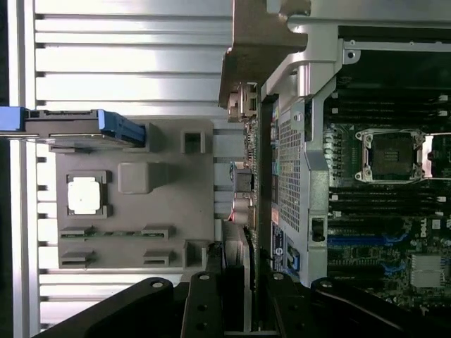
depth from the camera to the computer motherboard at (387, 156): 378 millimeters
